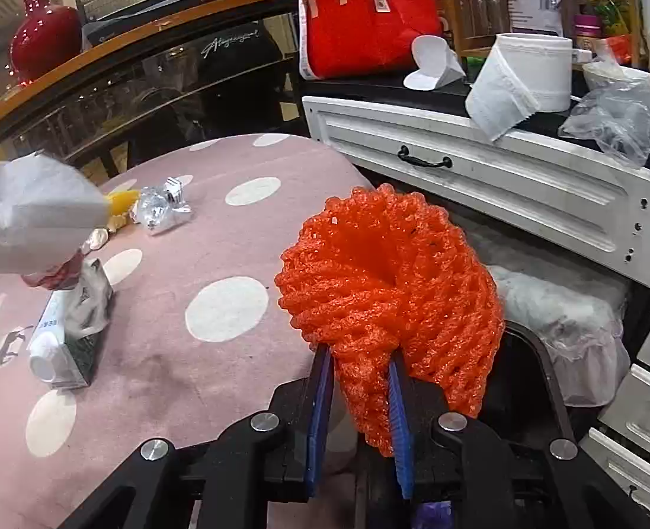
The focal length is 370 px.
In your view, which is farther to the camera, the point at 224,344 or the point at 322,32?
the point at 322,32

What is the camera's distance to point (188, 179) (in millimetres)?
523

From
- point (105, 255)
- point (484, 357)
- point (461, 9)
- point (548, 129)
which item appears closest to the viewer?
point (484, 357)

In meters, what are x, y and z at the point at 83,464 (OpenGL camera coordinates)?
(-0.162, -0.129, -0.173)

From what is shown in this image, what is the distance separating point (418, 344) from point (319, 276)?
3.7 centimetres

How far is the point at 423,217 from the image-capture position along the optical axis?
4.18 inches

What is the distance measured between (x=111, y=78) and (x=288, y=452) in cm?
152.3

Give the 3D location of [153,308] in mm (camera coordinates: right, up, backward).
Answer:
(-148, -37, -287)

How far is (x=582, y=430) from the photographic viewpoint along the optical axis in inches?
20.19

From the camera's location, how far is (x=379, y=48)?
56.2 cm

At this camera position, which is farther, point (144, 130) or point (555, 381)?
point (144, 130)

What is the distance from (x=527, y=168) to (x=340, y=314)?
0.414 meters

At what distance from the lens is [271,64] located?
1287 millimetres

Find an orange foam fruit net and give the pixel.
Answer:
[389,280]

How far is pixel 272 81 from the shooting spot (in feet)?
4.378

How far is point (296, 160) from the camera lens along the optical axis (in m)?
0.467

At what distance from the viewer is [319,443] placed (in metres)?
0.077

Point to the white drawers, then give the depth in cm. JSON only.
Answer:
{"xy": [478, 166], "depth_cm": 47.0}

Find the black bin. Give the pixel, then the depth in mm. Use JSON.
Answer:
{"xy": [555, 397], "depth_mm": 290}

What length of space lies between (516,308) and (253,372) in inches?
17.27
